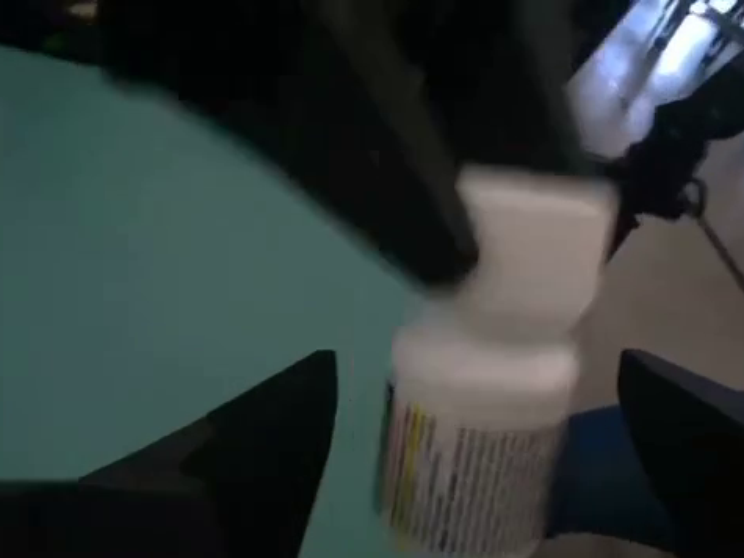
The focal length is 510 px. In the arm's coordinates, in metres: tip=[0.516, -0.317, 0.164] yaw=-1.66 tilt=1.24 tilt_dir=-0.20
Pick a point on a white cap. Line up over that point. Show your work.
White cap: at (542, 213)
Spot straight below the gripper: (480, 375)
Error right in the picture: about -0.006 m (measured parallel to the ground, though from here the point appears right of the landing spot)
Error up in the picture: about -0.004 m
Picture right, in the arm's axes = (cos(yaw), sin(yaw)) = (cos(-1.66), sin(-1.66)) = (-0.089, -0.996)
Picture up, in the arm's axes = (-sin(yaw), cos(yaw)) = (0.996, -0.089)
Move = error right * picture right + error up * picture up = -0.006 * (-0.089, -0.996) + (-0.004) * (0.996, -0.089) = (-0.003, 0.006) m
New position = tip + move = (0.516, -0.317) + (-0.003, 0.006) = (0.513, -0.311) m
Distance to move = sqrt((-0.003)^2 + 0.006^2) = 0.007 m
Already lined up (within 0.02 m)? 0.007 < 0.02, so yes
